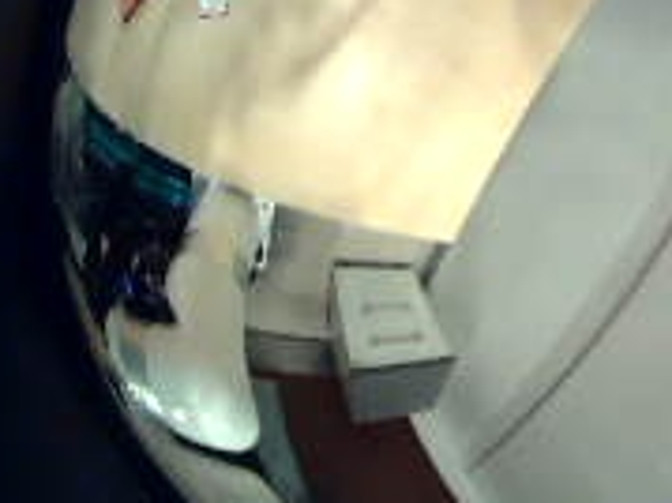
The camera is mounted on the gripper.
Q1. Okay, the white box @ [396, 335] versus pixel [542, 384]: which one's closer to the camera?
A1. pixel [542, 384]

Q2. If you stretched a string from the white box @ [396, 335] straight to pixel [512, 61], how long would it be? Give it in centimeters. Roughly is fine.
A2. 104 centimeters

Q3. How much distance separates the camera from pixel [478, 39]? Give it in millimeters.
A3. 260 millimeters

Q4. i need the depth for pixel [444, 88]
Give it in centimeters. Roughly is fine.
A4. 31 centimeters

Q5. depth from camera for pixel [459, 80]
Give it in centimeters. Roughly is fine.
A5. 30 centimeters

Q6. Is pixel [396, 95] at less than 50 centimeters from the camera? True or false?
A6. true

